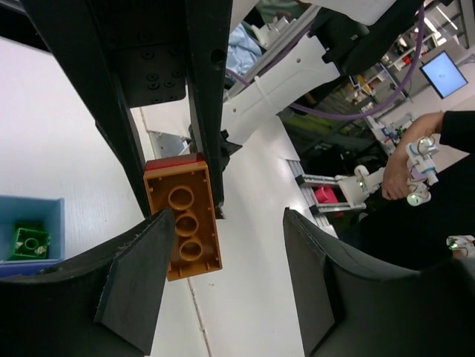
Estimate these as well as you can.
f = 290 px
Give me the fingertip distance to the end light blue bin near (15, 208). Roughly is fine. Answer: roughly 0.30 metres
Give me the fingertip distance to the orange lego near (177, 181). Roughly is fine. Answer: roughly 0.03 metres
